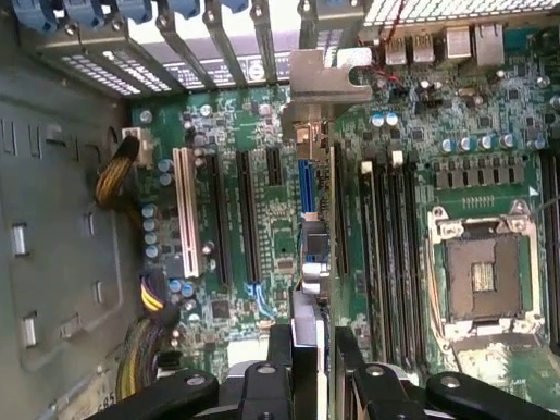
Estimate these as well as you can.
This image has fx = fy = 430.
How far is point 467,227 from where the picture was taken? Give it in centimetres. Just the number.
29.0

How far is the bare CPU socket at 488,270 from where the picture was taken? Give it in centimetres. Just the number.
29.2

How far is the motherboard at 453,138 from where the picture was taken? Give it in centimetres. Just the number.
28.8

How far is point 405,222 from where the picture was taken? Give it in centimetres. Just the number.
29.0

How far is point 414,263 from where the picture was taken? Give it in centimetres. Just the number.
28.8

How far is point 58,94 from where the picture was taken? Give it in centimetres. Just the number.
21.4

